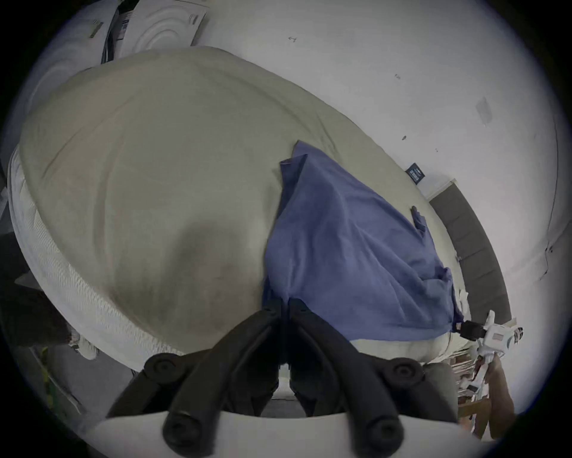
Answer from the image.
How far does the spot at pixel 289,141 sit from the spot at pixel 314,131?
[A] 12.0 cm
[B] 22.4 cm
[A] 12.0 cm
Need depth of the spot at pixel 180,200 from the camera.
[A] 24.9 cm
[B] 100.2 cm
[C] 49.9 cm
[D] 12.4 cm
[D] 12.4 cm
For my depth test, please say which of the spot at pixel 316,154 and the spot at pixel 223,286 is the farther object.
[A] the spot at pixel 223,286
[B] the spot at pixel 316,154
[B] the spot at pixel 316,154
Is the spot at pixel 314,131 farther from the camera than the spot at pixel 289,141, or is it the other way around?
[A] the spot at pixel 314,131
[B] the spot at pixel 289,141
[A] the spot at pixel 314,131
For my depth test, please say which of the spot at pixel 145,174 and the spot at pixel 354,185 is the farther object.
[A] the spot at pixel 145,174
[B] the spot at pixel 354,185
[B] the spot at pixel 354,185
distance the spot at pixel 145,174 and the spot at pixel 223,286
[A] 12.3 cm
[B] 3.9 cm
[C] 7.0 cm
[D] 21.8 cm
[A] 12.3 cm
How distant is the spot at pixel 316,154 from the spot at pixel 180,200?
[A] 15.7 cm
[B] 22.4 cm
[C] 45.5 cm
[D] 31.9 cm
[B] 22.4 cm
